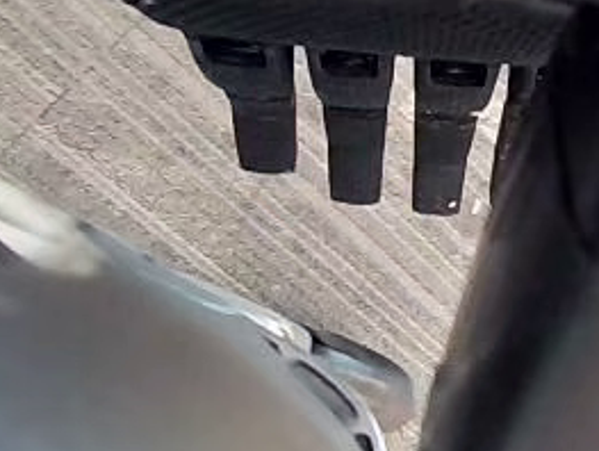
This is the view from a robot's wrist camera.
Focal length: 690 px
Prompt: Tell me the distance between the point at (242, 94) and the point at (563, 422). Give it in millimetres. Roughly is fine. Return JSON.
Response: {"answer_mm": 87}

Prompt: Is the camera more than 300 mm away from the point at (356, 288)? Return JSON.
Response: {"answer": true}

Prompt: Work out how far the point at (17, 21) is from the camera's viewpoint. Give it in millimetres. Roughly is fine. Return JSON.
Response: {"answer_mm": 639}

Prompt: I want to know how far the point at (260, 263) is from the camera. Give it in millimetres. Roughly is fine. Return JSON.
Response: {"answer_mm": 675}

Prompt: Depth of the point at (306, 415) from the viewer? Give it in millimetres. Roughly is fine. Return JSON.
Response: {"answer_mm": 153}

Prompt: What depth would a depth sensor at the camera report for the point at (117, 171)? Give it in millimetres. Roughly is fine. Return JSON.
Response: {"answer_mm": 655}

